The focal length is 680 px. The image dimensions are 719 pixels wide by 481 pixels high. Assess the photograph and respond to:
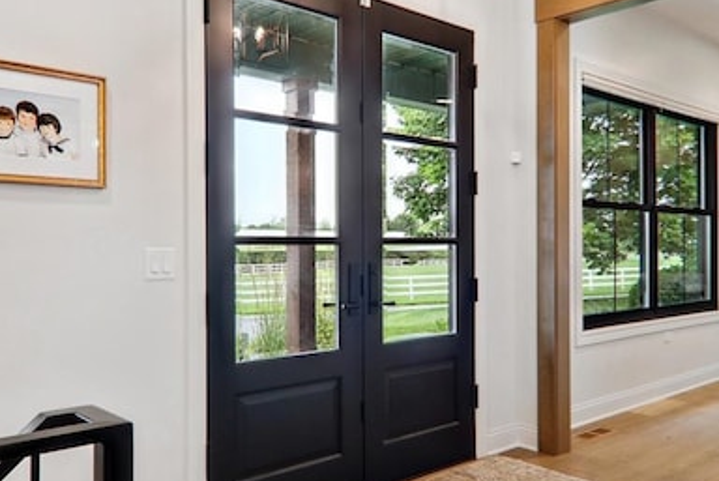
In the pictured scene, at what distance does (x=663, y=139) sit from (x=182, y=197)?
4.46 metres

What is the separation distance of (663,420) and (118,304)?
3.74 metres

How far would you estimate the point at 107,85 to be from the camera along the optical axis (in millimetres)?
2526

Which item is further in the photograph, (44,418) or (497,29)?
(497,29)

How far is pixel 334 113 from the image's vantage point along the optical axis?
3.20m

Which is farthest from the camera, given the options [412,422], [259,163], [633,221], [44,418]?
[633,221]

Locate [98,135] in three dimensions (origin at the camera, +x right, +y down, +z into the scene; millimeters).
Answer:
(-943, -379, 2486)

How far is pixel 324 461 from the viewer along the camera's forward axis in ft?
10.2

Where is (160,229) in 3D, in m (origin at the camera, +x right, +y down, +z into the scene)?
(-0.77, -0.04, 2.65)

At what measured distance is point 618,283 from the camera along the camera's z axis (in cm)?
521

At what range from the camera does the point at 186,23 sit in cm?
271

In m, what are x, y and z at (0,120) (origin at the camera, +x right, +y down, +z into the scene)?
(-1.19, -0.40, 2.29)

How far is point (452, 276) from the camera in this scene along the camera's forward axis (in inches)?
147

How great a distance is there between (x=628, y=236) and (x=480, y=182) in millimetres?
2099

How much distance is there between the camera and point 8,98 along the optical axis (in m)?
2.30

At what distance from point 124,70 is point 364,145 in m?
1.18

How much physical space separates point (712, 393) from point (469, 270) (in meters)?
2.90

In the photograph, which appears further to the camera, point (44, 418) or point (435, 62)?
point (435, 62)

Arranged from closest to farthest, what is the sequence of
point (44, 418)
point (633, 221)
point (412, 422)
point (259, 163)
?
point (44, 418) → point (259, 163) → point (412, 422) → point (633, 221)

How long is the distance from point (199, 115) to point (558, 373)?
2.47 metres

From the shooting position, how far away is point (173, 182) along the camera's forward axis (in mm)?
2681

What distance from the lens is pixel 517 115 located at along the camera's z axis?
4026 millimetres

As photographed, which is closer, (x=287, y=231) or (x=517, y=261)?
(x=287, y=231)
